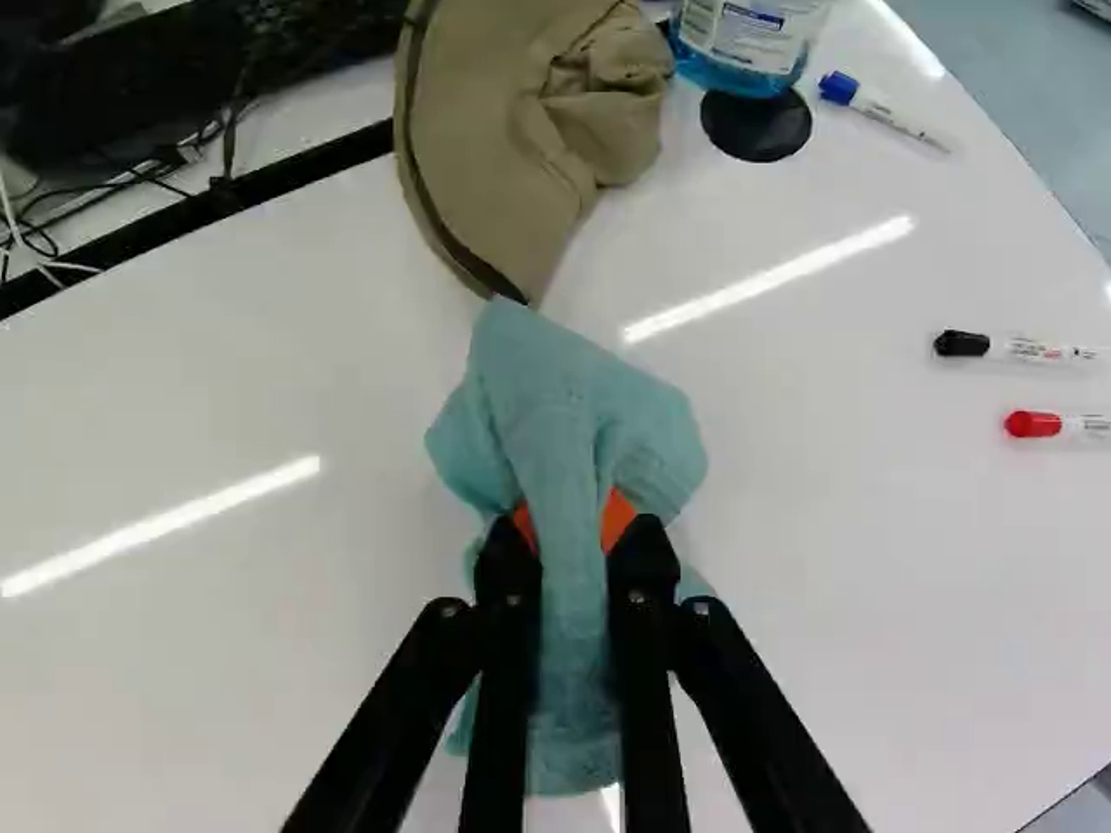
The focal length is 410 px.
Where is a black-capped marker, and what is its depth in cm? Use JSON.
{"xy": [955, 342], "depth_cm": 27.6}
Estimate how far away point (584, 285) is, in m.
0.30
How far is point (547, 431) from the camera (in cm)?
12.3
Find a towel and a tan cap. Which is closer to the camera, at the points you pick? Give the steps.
Towel: at (549, 424), depth: about 12.4 cm
Tan cap: at (526, 111), depth: about 29.0 cm
Comparison: 12.4 < 29.0
Closer: towel
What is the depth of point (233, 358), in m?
0.29
